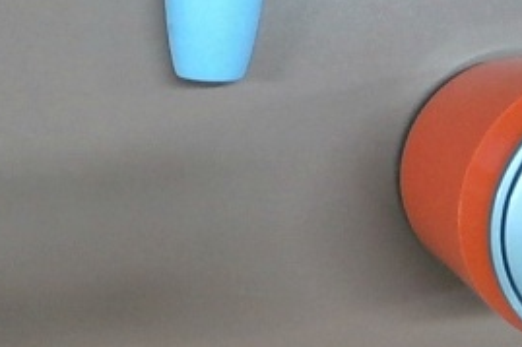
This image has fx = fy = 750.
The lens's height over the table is 0.614 metres.
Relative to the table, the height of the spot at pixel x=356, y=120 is 0.000 metres.
